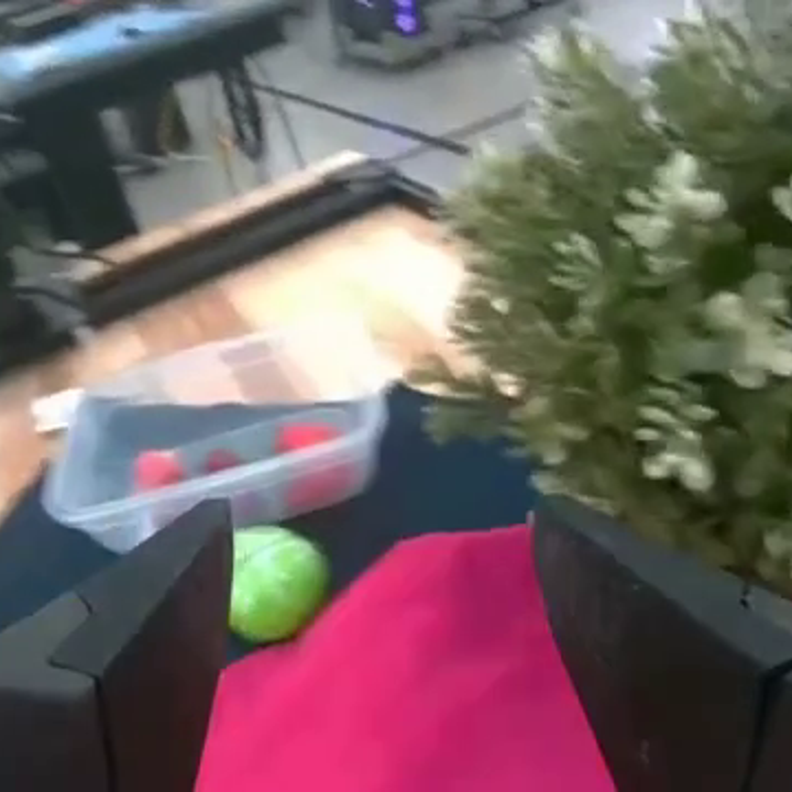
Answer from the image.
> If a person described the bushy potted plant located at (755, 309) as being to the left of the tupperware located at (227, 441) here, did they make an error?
yes
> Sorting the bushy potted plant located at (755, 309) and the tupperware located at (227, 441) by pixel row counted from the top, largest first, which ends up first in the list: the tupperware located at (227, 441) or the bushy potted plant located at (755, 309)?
the tupperware
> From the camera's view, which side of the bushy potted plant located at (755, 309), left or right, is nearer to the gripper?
left
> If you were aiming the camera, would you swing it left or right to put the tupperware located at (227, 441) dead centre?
left
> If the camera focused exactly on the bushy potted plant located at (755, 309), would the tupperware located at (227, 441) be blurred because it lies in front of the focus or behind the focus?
behind the focus
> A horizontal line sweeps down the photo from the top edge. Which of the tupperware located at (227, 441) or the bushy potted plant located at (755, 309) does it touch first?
the bushy potted plant
